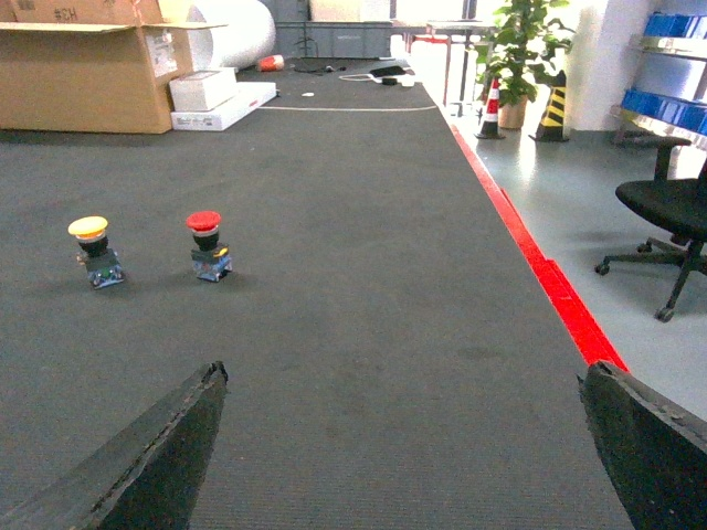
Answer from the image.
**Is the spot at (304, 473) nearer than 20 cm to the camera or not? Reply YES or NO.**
NO

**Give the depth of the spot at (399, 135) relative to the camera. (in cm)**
The depth is 115.8 cm.

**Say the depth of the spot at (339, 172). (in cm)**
Estimated at 91.0 cm.

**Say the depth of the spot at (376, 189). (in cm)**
Its depth is about 83.2 cm.

